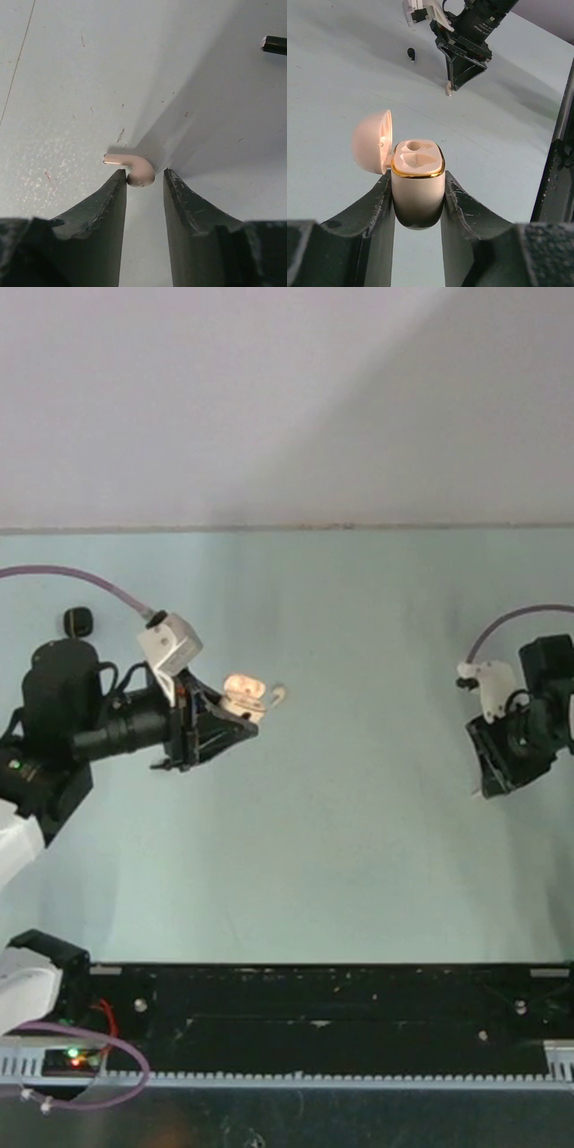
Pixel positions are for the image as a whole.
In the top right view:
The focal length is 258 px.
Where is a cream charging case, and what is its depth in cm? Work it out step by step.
Pixel: (418, 190)
Edge pixels: (369, 116), (440, 213)
Span in pixels = sqrt((440 - 369)^2 + (213 - 116)^2) = 120 px
True span: about 4.9 cm
Depth = focal length * true span / span in pixels = 258 * 4.9 / 120 = 10.5 cm
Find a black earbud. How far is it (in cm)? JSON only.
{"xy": [410, 54], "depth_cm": 50.4}
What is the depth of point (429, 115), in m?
0.460
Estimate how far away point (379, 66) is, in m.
0.484
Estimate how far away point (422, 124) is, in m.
0.447
